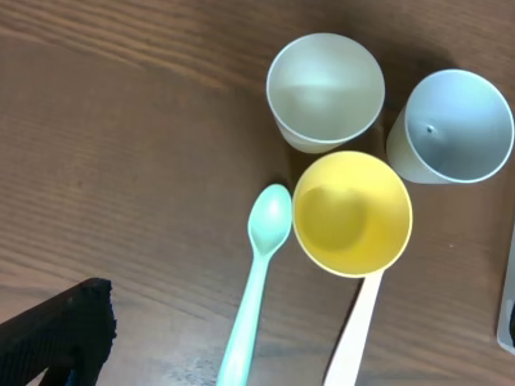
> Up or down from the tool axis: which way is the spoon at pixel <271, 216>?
down
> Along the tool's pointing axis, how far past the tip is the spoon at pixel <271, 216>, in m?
approximately 0.202m
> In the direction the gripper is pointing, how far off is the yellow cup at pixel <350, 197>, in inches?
approximately 8.5in
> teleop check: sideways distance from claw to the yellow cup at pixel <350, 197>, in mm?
right: 36mm
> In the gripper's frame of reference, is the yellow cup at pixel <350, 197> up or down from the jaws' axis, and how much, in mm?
down: 106mm
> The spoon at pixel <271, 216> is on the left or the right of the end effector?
left
